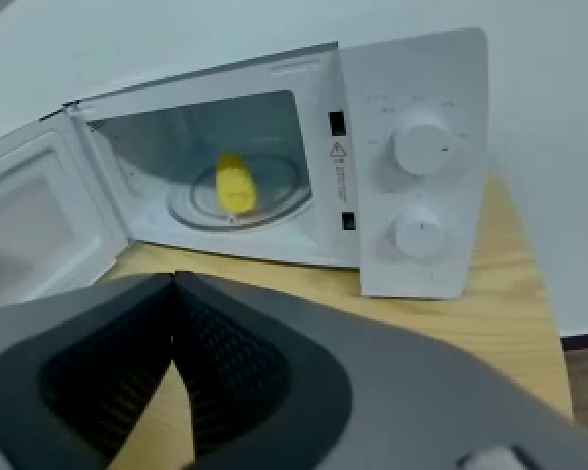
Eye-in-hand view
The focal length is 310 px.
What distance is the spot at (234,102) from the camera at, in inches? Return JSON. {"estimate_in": 21.4}
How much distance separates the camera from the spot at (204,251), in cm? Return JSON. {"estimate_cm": 45.3}
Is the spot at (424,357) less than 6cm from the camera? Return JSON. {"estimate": false}
